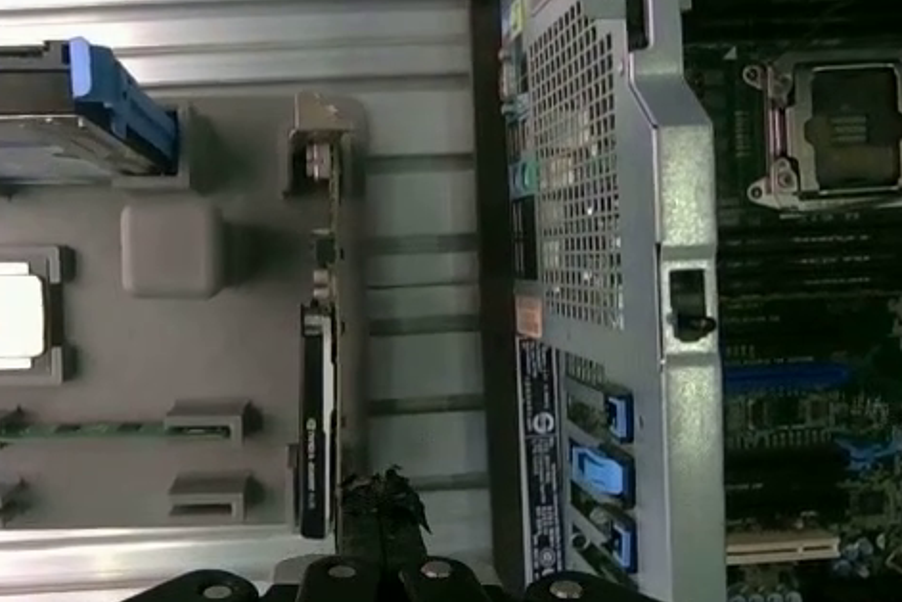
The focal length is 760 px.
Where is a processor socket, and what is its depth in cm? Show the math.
Pixel: (851, 114)
Opposite edges: (844, 50), (852, 207)
Span in pixels = √((852 − 844)² + (207 − 50)²) = 157 px
Physical span ≈ 7.5 cm
Distance = focal length × physical span ÷ span in pixels = 760 × 7.5 ÷ 157 = 36.3 cm
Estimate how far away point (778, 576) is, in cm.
36.1
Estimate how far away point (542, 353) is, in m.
0.360
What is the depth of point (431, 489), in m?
0.377
